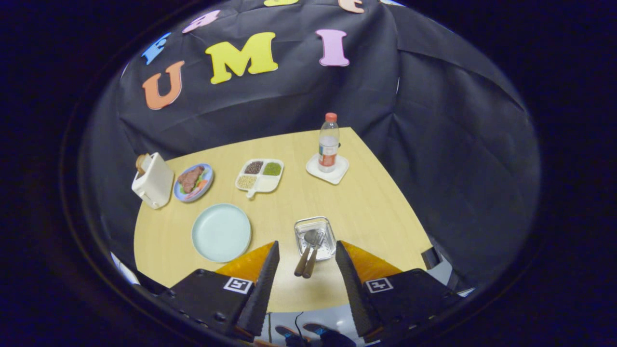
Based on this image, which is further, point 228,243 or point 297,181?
point 297,181

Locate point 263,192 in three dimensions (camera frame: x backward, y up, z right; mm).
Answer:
(-487, -57, -161)

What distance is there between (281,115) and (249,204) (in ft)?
1.972

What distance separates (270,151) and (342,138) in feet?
1.105

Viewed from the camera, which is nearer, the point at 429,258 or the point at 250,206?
the point at 429,258

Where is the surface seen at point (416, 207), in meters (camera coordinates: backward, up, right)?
(-0.870, -0.240, 0.709)

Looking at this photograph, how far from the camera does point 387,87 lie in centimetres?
70.2

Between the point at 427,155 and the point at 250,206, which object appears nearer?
the point at 250,206

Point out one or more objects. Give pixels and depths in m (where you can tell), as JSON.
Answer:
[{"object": "pale blue plate", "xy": [221, 233], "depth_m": 0.365}, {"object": "wooden table", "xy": [367, 206], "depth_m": 0.435}, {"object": "cream toaster", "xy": [152, 180]}, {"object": "wire cutlery holder", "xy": [315, 237]}, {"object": "water bottle", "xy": [328, 143]}]

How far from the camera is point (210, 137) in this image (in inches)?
29.40

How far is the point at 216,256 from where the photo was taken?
12.15 inches

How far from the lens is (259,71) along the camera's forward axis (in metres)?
0.563

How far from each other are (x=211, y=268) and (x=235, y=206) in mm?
234

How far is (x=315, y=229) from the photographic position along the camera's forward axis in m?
0.355

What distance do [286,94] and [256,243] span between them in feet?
2.588

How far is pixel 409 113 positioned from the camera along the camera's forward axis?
69.9 centimetres

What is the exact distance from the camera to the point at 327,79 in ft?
2.228

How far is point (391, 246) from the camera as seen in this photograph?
1.098ft
